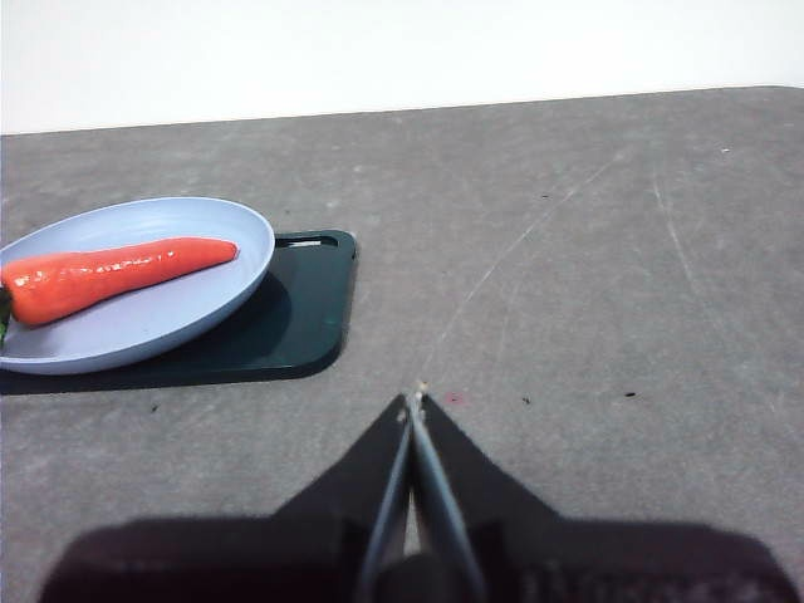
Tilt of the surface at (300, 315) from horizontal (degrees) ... 1
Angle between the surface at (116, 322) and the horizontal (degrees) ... 3
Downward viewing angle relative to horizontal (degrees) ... 35
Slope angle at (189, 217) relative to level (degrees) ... 41
